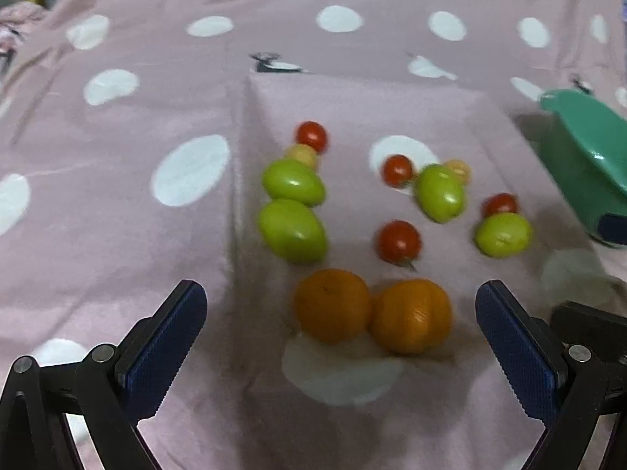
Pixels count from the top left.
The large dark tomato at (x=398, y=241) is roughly 3.1 cm across.
